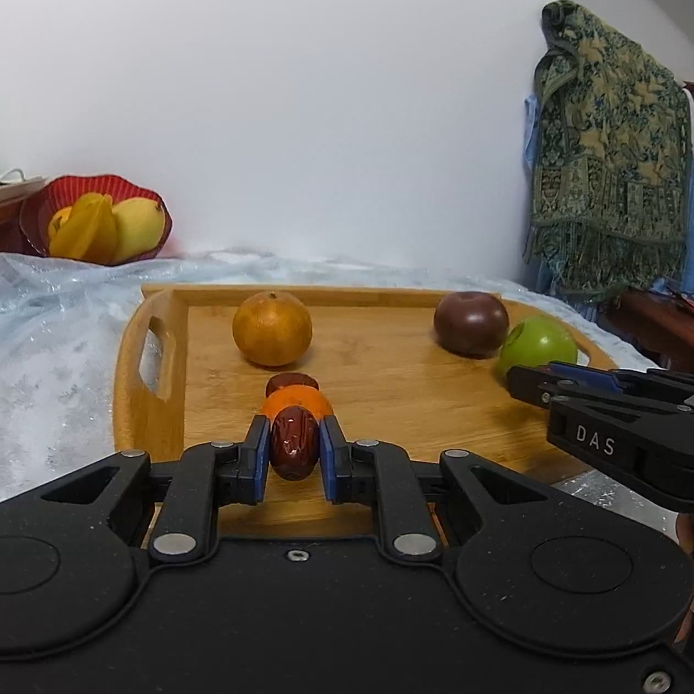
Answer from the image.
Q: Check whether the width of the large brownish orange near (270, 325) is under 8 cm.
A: Yes
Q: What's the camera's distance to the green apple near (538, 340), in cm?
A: 24.6 cm
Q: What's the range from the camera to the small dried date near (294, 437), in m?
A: 0.137 m
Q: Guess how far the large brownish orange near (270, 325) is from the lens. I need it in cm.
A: 25.6 cm
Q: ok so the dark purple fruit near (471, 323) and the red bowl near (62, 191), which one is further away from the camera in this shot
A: The red bowl
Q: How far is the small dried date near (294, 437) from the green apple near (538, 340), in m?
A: 0.201 m
